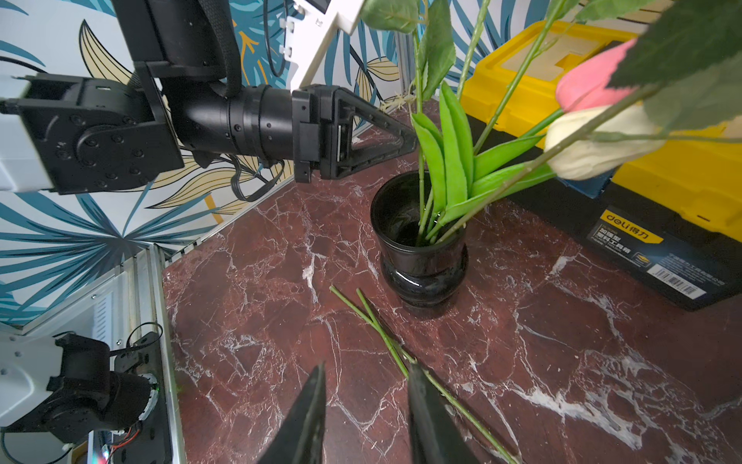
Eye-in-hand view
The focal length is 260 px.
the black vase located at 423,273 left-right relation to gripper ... right
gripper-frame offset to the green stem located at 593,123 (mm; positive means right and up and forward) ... (+97, +76, +57)
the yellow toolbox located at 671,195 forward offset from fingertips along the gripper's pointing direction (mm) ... 162
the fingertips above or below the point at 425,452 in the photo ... above
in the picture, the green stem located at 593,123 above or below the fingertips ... above
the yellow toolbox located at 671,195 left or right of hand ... right
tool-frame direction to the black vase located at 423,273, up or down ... down
